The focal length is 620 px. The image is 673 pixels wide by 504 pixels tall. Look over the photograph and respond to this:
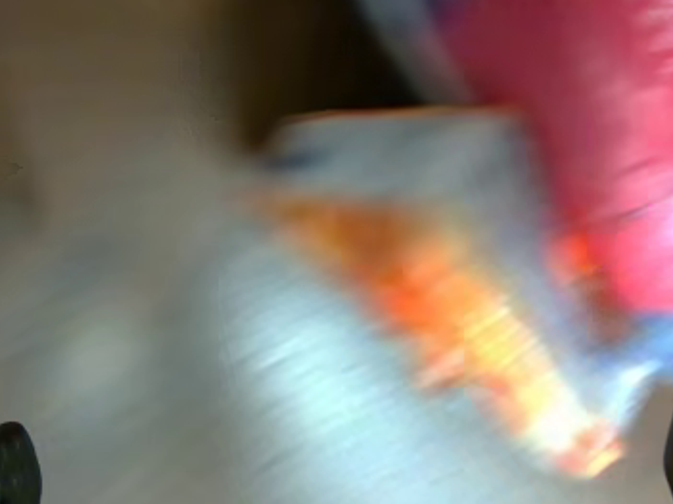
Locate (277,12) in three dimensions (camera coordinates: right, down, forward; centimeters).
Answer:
(-1.2, -4.7, 12.0)

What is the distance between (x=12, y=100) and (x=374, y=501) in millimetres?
150

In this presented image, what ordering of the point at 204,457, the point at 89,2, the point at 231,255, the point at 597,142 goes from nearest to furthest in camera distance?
the point at 597,142 → the point at 89,2 → the point at 231,255 → the point at 204,457

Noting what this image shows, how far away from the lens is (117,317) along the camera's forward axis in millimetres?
139

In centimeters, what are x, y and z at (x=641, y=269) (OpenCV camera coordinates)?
(5.2, 0.3, 10.5)

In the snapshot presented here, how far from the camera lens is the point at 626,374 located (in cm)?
11.9

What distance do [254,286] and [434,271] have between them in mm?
61

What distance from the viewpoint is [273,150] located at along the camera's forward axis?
0.433 feet

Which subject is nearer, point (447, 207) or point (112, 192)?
point (447, 207)

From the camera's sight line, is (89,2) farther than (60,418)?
No

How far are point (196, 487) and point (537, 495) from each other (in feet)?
0.398

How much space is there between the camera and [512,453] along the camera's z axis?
0.668 ft

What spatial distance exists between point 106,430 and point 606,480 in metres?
0.178

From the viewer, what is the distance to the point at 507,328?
0.102 meters

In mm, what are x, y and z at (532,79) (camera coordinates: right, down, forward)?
(27, -24, 86)

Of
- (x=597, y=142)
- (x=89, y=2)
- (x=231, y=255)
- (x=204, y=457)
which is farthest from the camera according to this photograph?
(x=204, y=457)

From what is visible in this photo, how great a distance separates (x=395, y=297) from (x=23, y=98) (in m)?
0.077

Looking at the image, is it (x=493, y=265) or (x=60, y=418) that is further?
(x=60, y=418)

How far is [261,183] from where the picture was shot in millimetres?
135

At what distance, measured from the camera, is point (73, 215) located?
0.126m

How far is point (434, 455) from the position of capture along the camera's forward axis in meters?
0.192

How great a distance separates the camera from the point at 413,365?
0.173 m

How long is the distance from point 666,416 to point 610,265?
5.88 inches
